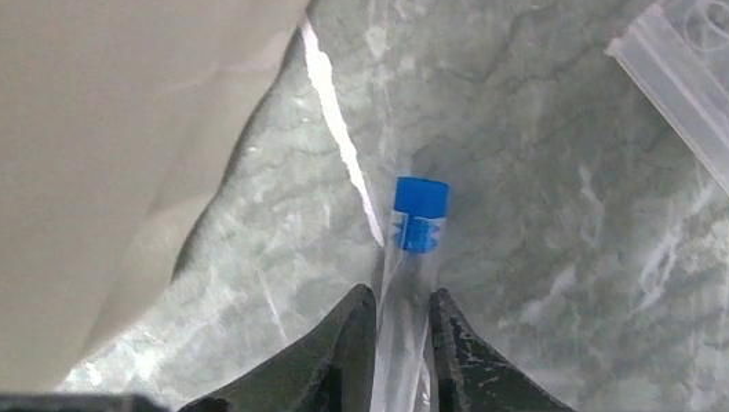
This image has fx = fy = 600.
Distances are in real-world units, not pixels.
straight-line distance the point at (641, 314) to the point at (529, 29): 0.073 meters
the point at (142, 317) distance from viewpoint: 0.180 meters
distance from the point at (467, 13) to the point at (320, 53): 0.039 meters
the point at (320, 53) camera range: 0.155 meters
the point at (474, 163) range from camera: 0.145 meters
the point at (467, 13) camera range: 0.142 meters
